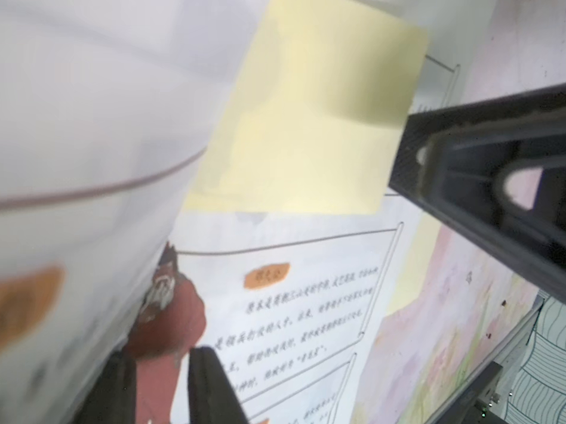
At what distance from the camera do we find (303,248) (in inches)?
5.47

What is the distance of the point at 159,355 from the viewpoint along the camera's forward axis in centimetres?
10.6

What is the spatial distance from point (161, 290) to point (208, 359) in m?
0.02

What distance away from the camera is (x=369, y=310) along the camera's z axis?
0.20 meters

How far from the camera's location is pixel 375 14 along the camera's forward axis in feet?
0.39

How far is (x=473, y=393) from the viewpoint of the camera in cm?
47.9

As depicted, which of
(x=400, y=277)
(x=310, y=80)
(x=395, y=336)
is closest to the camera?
(x=310, y=80)

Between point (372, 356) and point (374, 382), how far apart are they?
2.3cm

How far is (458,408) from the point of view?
448 mm

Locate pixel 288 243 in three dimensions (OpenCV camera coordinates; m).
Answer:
(0.000, 0.009, 0.131)

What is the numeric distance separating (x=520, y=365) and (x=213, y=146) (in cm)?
75.6

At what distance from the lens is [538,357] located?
28.49 inches

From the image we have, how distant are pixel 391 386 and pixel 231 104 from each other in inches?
8.92

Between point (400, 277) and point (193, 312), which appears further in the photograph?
point (400, 277)

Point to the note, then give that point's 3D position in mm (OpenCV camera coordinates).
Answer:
(310, 118), at (7, -24, 113)

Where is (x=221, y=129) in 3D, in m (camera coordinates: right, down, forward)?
(-0.014, -0.018, 0.092)

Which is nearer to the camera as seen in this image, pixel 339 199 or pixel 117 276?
pixel 117 276

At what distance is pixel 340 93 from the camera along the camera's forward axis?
117 millimetres
